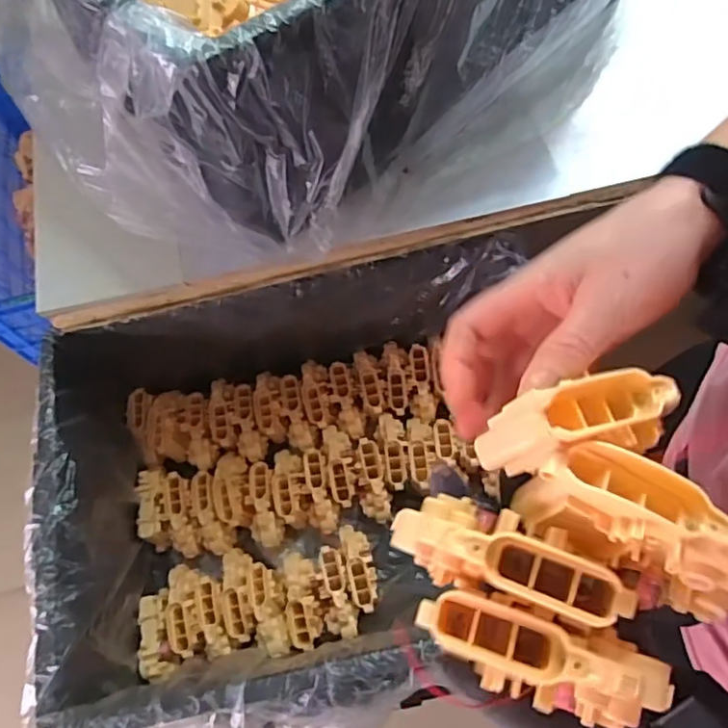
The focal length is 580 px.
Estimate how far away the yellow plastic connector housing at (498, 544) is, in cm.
25.2
